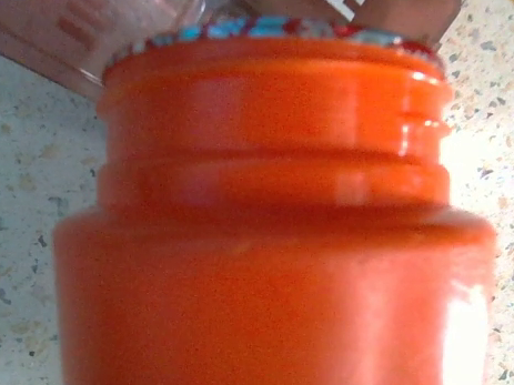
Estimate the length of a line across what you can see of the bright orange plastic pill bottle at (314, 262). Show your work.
Physical size: about 5.2 cm
Endpoints: (57, 262), (494, 262)
Size in pixels = 494 - 57 = 437 px
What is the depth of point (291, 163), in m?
0.046
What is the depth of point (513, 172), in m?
0.121
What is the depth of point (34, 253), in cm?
10.4
